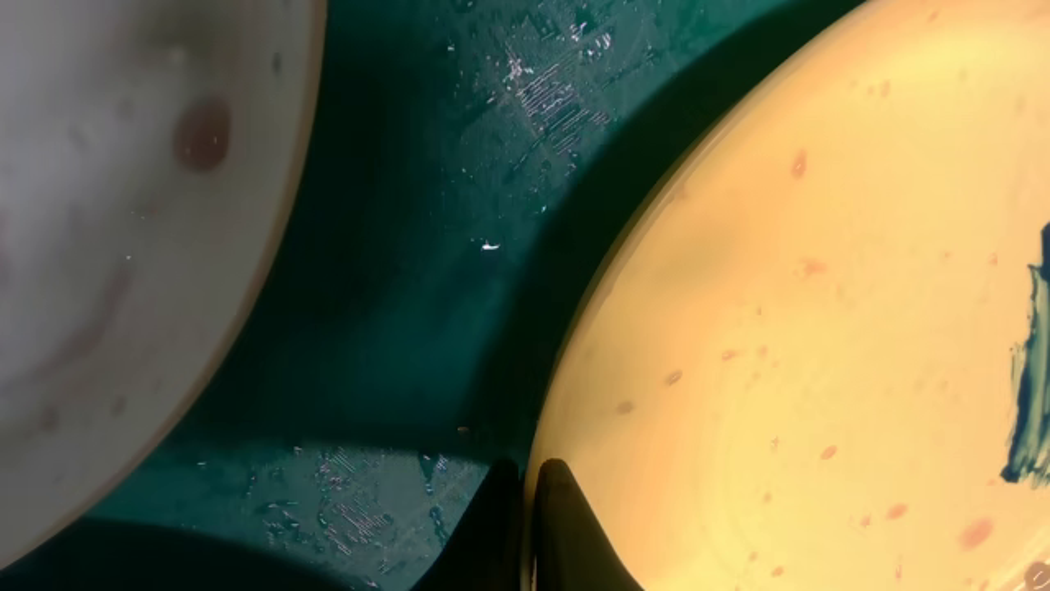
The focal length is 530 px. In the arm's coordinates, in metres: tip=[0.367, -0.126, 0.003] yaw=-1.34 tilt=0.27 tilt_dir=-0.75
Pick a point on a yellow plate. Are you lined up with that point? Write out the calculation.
Yellow plate: at (781, 419)
Spot straight below the gripper: (513, 456)
Gap right in the image ≈ 0.055 m
Gap up in the image ≈ 0.005 m
Image right, in the arm's axes = (cos(yaw), sin(yaw)) = (cos(-1.34), sin(-1.34)) = (0.229, -0.973)
Image up, in the arm's axes = (-sin(yaw), cos(yaw)) = (0.973, 0.229)
Move = gap right × image right + gap up × image up = 0.055 × (0.229, -0.973) + 0.005 × (0.973, 0.229) = (0.017, -0.052) m
Goal = tip + move = (0.367, -0.126) + (0.017, -0.052) = (0.384, -0.178) m
Length of the move = √(0.017² + (-0.052)²) = 0.055 m
Lined up (within 0.02 m)? 0.055 ≥ 0.02, so no
